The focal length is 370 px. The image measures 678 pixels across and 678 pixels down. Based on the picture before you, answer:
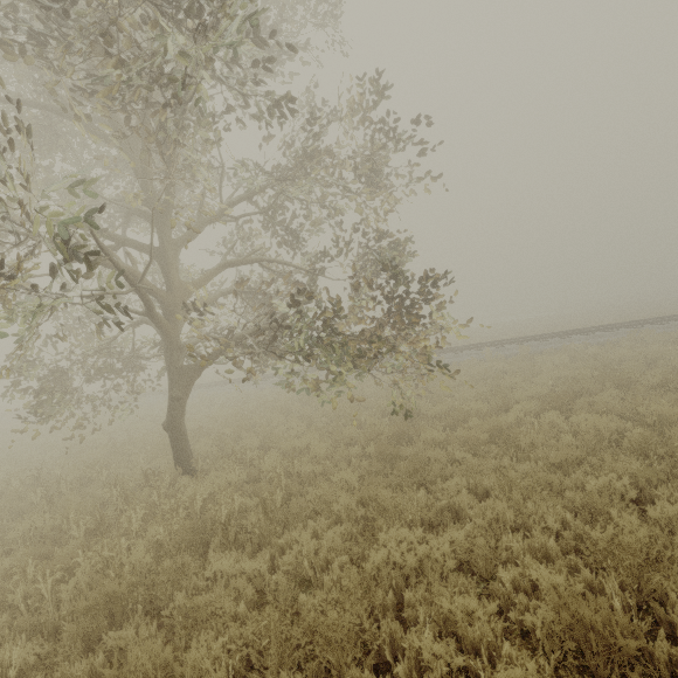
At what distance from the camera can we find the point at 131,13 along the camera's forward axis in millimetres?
3926

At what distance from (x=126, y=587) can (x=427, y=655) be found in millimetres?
3647

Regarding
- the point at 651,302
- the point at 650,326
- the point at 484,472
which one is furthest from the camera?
the point at 651,302

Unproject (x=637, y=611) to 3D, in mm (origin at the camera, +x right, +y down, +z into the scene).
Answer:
(2938, 2689, 3856)

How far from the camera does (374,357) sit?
7440 mm

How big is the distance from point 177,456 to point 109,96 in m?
7.35

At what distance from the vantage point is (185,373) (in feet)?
29.0

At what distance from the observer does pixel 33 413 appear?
354 inches

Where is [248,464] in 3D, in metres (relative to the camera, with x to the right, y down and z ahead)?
(-2.21, 3.05, 9.09)

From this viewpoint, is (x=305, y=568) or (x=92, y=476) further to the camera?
(x=92, y=476)

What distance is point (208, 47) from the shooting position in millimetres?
3173

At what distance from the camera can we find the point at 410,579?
4.40 m

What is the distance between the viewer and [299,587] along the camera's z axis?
4.96 metres

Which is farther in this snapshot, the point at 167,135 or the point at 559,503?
the point at 167,135

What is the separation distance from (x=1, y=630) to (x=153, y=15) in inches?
362

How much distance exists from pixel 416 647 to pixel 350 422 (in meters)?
7.94

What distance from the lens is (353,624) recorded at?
12.6 feet

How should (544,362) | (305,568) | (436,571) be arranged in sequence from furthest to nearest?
(544,362) > (305,568) > (436,571)

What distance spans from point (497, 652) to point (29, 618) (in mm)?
5593

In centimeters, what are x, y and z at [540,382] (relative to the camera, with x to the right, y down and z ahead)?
(658, 143, 1249)

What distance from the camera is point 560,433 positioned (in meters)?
8.39

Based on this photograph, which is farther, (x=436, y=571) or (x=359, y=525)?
(x=359, y=525)

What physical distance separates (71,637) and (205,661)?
1914 mm
